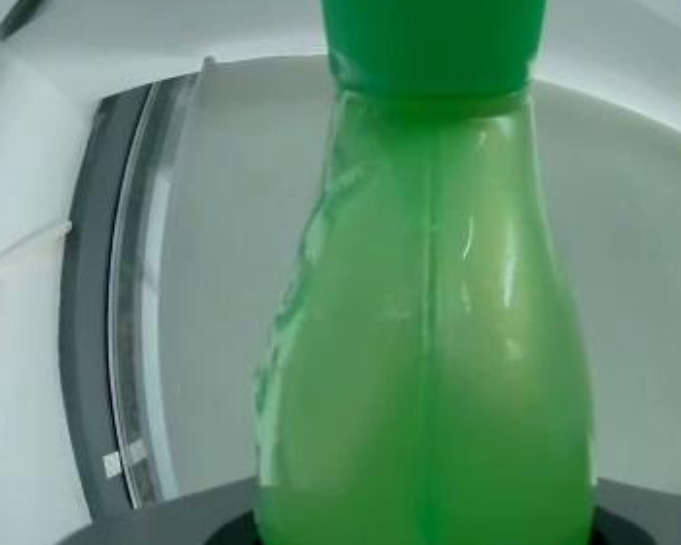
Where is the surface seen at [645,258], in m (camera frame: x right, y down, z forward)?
(0.476, -0.044, 0.310)

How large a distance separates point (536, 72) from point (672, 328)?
487mm

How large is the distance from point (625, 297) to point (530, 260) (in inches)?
9.13

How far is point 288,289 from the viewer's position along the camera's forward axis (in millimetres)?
344

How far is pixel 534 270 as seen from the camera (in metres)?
0.254

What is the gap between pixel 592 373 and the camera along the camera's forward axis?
28.2cm

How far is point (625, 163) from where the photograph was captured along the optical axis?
1.149 feet

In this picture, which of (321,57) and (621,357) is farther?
(321,57)

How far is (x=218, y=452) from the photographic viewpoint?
0.314 metres

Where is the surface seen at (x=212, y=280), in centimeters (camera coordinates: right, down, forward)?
(-15.4, 0.7, 36.0)

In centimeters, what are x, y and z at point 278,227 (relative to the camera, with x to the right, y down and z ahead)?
(-7.4, -5.3, 36.5)

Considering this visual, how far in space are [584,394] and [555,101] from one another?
470mm

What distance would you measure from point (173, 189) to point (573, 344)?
52.1 cm

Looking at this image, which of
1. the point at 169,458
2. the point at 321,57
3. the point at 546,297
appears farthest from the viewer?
the point at 321,57

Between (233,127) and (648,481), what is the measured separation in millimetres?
846

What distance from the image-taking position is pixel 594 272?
0.314 m

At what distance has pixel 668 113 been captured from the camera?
0.299m

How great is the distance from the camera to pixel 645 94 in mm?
296

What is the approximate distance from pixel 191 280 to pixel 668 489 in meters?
0.828

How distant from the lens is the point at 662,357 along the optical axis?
270 mm

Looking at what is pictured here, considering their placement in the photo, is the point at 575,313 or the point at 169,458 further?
the point at 169,458

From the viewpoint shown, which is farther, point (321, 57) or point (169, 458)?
point (321, 57)

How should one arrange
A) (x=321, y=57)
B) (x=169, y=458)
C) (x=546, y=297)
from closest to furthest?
(x=546, y=297) → (x=169, y=458) → (x=321, y=57)
